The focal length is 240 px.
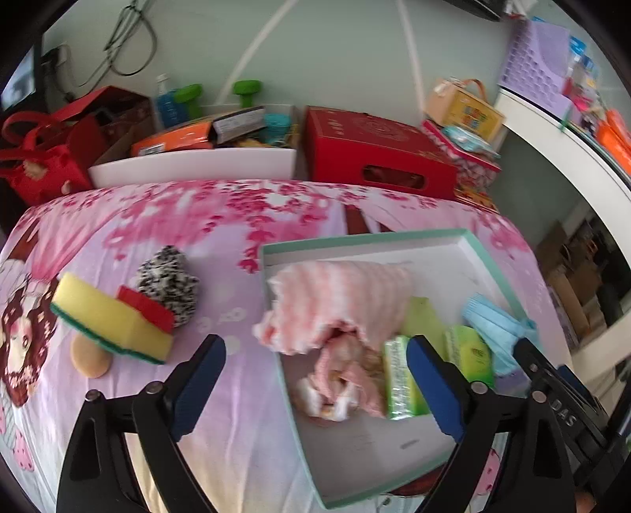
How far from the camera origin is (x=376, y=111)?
556 millimetres

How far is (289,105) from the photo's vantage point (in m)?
0.527

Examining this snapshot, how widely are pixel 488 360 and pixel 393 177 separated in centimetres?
38.1

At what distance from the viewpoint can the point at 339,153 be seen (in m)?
0.400

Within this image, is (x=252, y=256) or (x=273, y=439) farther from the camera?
(x=252, y=256)

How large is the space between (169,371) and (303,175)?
0.424 meters

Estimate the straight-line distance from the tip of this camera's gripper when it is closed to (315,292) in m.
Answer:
0.051

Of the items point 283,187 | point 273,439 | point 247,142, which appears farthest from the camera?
point 247,142

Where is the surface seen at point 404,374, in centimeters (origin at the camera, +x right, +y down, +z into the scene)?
(6.4, 7.3, 15.4)

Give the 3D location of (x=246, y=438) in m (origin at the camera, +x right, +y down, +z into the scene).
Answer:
(-0.052, 0.126, 0.147)

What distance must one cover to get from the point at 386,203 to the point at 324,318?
0.860ft

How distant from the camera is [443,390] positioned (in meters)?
0.071

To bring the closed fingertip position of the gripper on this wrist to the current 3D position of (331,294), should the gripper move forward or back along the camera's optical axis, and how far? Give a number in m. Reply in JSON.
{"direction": "forward", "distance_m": 0.034}

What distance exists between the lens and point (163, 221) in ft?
0.867

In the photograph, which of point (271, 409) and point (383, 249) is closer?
point (271, 409)

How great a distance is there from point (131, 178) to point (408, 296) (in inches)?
18.33

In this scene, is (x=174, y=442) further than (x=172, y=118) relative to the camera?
No

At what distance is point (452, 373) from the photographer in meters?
0.076

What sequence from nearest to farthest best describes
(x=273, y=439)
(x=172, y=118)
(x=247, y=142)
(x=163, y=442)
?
(x=163, y=442)
(x=273, y=439)
(x=247, y=142)
(x=172, y=118)

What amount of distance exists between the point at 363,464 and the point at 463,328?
0.153 meters

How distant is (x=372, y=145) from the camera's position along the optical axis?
1.312ft

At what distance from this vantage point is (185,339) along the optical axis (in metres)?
0.187

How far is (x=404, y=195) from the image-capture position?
1.242 ft

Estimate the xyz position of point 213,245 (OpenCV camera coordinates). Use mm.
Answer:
(-113, -30, 255)

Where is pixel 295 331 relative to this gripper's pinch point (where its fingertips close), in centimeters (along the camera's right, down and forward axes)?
(-1.2, 0.4, 2.6)

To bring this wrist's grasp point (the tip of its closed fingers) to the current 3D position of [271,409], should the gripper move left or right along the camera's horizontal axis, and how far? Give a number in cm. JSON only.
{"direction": "left", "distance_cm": 3.3}

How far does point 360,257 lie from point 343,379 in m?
0.152
